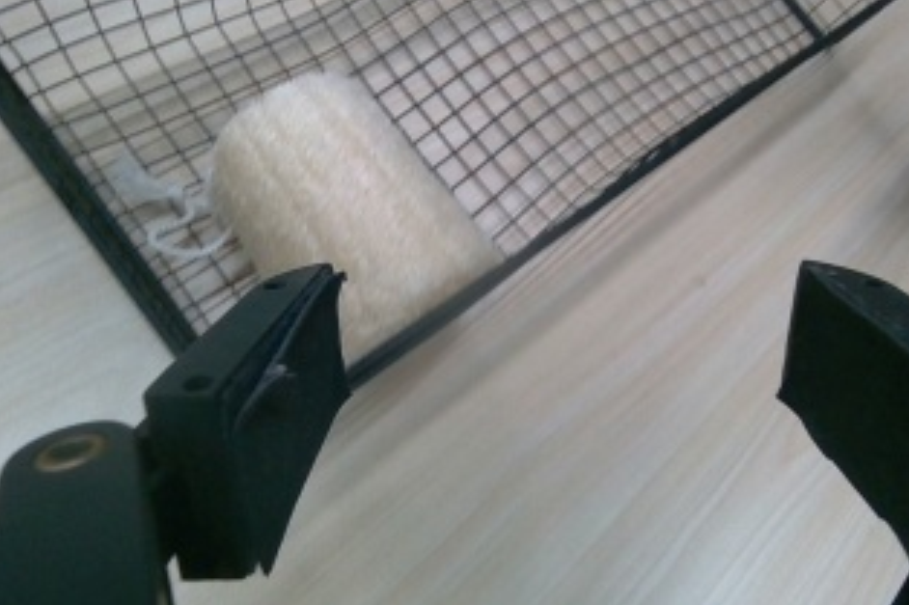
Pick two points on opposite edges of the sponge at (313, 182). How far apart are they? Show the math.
Actual span ≈ 7.9 cm
Edges: (249, 104), (422, 314)
Apparent span = √((422 - 249)² + (314 - 104)²) = 272 px
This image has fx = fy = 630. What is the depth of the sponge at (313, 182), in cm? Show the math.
Distance = focal length × actual span / apparent span = 630 × 7.9 / 272 = 18.3 cm
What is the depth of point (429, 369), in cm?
23.0
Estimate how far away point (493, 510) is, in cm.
22.1
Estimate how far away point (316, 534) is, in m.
0.201
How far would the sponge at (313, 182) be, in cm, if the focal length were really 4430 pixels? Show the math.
Distance = focal length × actual span / apparent span = 4430 × 7.9 / 272 = 128.7 cm
